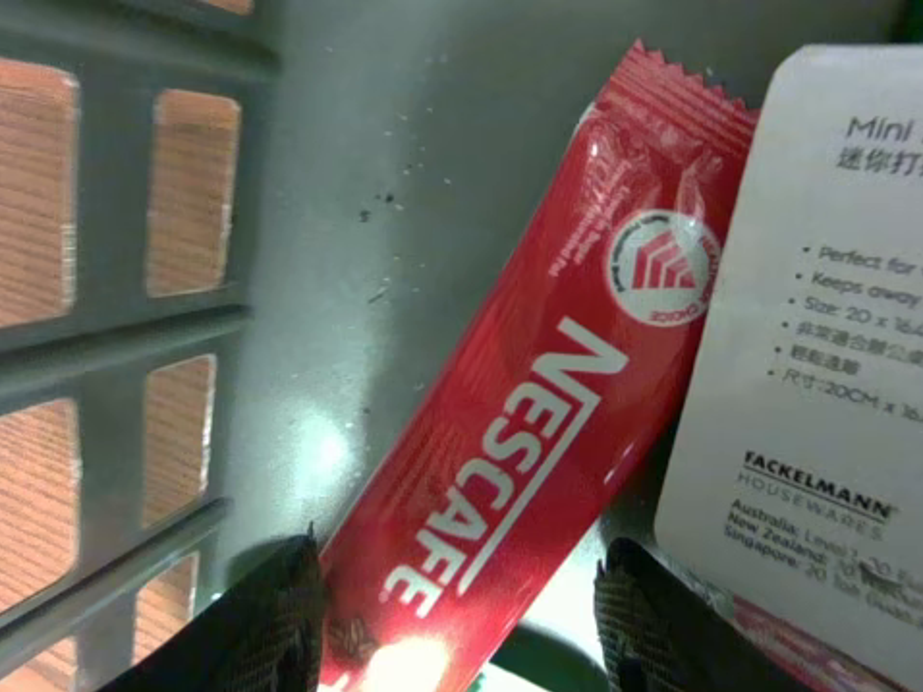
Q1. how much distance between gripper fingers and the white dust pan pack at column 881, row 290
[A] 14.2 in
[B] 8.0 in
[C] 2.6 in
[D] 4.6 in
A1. C

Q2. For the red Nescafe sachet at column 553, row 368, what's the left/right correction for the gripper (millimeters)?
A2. Right 13 mm

